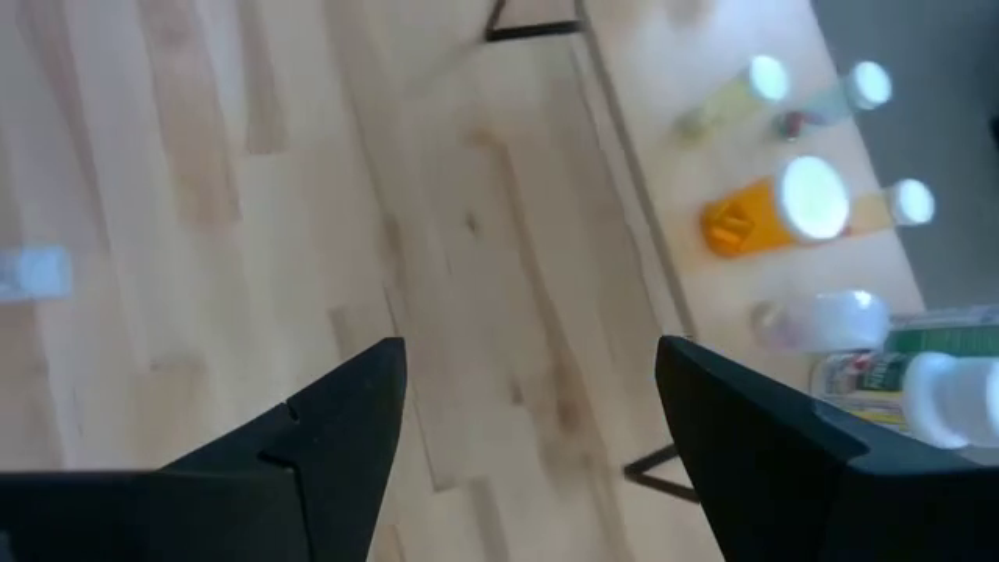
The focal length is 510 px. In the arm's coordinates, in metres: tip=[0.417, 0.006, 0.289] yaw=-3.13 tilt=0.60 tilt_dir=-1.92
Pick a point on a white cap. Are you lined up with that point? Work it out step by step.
White cap: pixel (809, 189)
Going straight down, the gripper lands at: (420, 374)
Offset right in the picture ≈ 0.175 m
Offset up in the picture ≈ 0.092 m
Picture right, in the arm's axes = (cos(yaw), sin(yaw)) = (cos(-3.13), sin(-3.13)) = (-1.000, -0.012)
Picture up, in the arm's axes = (-sin(yaw), cos(yaw)) = (0.012, -1.000)
Move = offset right × picture right + offset up × picture up = 0.175 × (-1.000, -0.012) + 0.092 × (0.012, -1.000) = (-0.174, -0.094) m
Target = tip + move = (0.417, 0.006) + (-0.174, -0.094) = (0.243, -0.088) m
Length of the move = √((-0.174)² + (-0.094)²) = 0.198 m
Lined up (within 0.02 m)? 0.198 ≥ 0.02, so no
